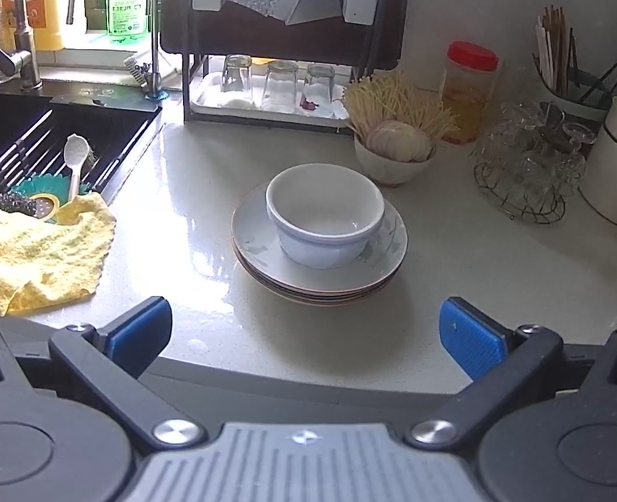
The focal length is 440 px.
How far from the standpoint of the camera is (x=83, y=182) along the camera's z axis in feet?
2.186

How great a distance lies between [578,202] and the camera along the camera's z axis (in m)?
0.669

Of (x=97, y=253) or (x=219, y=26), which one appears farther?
(x=219, y=26)

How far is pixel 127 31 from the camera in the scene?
2.535 feet

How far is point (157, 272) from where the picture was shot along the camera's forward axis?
1.495 feet

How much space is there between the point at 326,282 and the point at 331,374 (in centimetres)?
9.1

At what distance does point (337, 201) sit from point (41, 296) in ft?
1.123

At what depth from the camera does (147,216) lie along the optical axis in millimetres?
515

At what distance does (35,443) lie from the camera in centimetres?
5.2

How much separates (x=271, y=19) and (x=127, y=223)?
37.7 cm

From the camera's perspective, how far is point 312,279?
1.429ft

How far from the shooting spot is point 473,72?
26.10 inches

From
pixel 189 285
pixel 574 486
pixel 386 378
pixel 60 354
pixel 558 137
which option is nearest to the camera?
pixel 574 486

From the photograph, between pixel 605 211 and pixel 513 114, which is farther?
pixel 605 211

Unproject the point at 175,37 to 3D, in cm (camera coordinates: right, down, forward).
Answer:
(-23.2, -36.1, 66.5)

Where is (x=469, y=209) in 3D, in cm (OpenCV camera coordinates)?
(23.5, -5.6, 60.7)

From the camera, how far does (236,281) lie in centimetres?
46.6

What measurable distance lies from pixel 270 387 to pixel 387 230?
213 millimetres

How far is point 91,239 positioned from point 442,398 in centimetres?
42.0

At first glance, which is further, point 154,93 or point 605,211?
point 154,93

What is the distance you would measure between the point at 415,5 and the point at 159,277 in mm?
617

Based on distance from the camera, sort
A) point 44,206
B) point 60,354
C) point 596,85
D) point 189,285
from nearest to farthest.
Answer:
point 60,354 → point 189,285 → point 44,206 → point 596,85

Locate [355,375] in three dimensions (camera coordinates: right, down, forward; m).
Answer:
(0.044, 0.118, 0.403)
